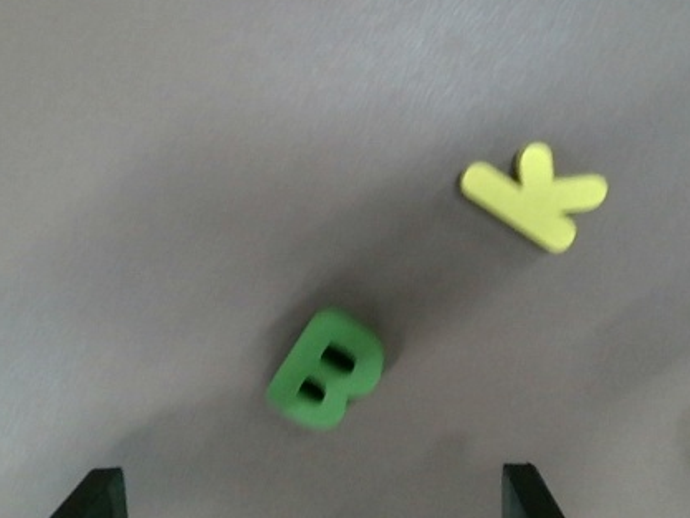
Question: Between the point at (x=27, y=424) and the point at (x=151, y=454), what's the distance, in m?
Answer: 0.039

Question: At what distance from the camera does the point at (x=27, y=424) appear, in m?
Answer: 0.194

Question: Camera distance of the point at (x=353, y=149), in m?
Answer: 0.172

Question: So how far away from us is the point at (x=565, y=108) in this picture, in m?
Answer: 0.166

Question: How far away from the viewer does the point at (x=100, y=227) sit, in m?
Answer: 0.181

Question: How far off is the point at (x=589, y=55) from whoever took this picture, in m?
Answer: 0.163

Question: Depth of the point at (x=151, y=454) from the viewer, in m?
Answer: 0.193

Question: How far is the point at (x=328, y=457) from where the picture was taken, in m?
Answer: 0.189

